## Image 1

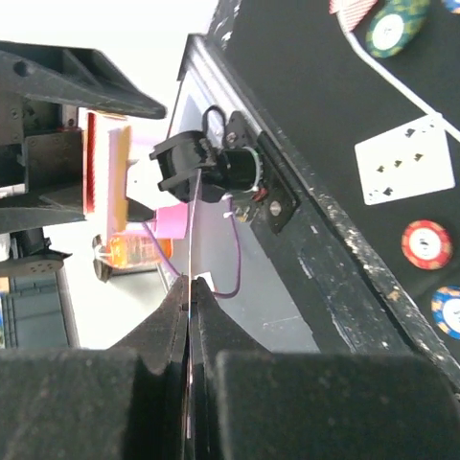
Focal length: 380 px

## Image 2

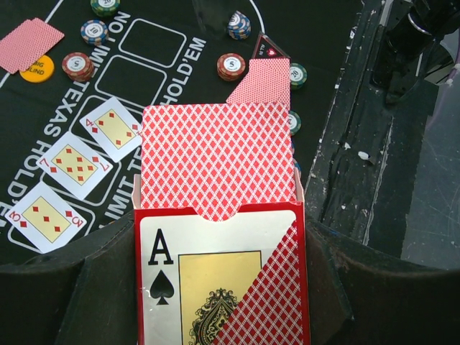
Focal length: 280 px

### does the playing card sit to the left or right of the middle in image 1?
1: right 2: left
1

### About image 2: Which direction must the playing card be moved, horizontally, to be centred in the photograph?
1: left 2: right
2

